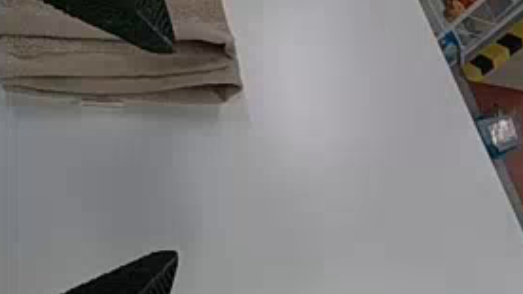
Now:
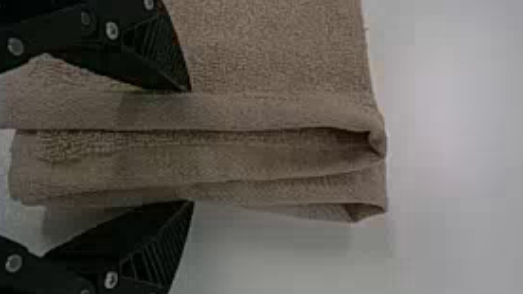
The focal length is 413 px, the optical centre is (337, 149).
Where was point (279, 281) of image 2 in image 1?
[179, 132]
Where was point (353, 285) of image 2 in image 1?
[226, 135]
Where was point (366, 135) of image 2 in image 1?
[222, 46]
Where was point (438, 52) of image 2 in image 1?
[272, 2]
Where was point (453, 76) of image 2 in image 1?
[284, 18]
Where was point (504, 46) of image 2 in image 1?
[319, 0]
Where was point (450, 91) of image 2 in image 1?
[281, 28]
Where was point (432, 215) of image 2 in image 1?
[274, 100]
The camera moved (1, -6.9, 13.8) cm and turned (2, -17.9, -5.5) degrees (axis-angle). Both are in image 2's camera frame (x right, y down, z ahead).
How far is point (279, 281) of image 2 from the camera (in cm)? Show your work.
Match in image 1: (179, 132)
Lens distortion: small
Corrected for the turn = (179, 132) rotated by (-2, 17.9, 5.5) degrees = (317, 139)
Parallax in y = 139 − 281 = -142 px
Pixels from centre = 139 − 149 = -10 px
Depth = (focal length × move down − pixels from centre × move ahead) / parallax = (413 × (-6.9) − (-10) × 13.8) / (-142) = (-2849.7 − (-138)) / (-142) = -2711.7 / (-142) = 19.1 cm
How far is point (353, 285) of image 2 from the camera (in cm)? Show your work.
Match in image 1: (226, 135)
Lens distortion: small
Corrected for the turn = (226, 135) rotated by (-2, 17.9, 5.5) degrees = (359, 146)
Parallax in y = 146 − 285 = -139 px
Pixels from centre = 146 − 149 = -3 px
Depth = (focal length × move down − pixels from centre × move ahead) / parallax = (413 × (-6.9) − (-3) × 13.8) / (-139) = (-2849.7 − (-41.4)) / (-139) = -2808.3 / (-139) = 20.2 cm
